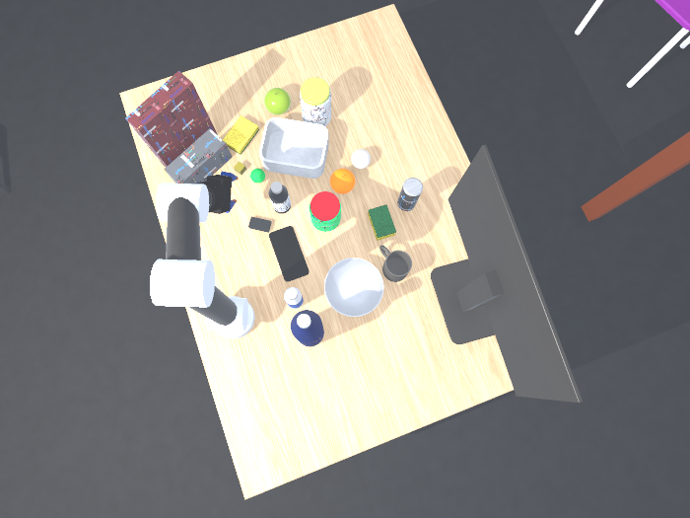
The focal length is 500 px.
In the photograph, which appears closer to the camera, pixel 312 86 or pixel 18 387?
pixel 312 86

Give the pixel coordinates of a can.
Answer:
(409,193)

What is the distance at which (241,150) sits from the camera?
1.47m

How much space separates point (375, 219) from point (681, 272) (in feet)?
5.63

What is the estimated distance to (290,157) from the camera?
149.0 centimetres

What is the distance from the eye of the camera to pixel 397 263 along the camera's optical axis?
142.2 centimetres

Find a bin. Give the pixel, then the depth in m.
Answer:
(294, 147), 1.497 m

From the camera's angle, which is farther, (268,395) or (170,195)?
(268,395)

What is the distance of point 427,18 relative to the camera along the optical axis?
8.549 feet

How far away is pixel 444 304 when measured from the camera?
1392 mm

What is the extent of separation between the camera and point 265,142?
1.45 meters

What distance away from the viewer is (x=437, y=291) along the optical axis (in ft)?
4.59

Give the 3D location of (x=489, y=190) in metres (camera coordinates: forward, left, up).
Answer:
(1.056, -0.302, 0.142)

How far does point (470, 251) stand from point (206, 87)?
0.94 metres

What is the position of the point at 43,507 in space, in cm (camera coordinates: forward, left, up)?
(204.4, 122.4, -100.9)

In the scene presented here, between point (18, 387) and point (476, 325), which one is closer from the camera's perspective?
point (476, 325)

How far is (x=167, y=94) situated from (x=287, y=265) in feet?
1.77

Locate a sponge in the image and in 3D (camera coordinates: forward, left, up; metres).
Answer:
[241,134], at (1.479, 0.308, 0.368)

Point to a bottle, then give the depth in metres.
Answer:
(293, 297), 1.269 metres

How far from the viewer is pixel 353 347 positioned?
137.0 centimetres

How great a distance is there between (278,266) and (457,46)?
1773mm
